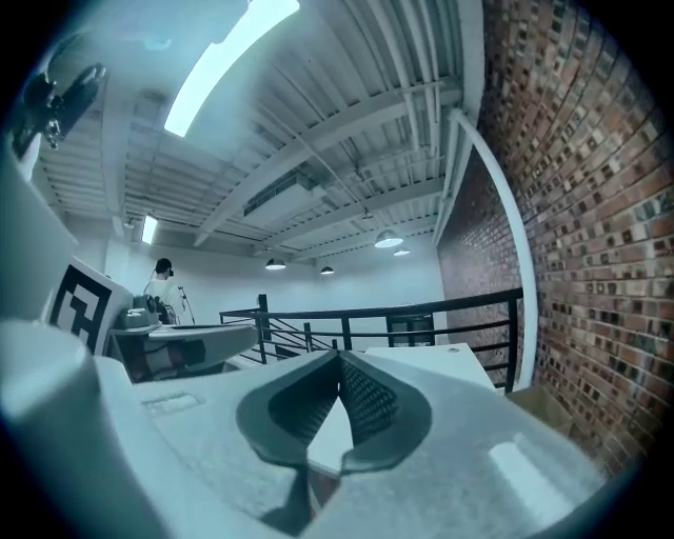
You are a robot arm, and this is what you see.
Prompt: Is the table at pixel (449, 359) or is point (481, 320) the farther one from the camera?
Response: It's point (481, 320).

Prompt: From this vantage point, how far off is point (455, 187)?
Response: Somewhere near 2.01 m.

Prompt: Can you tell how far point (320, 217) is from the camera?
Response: 3.64 m or so.

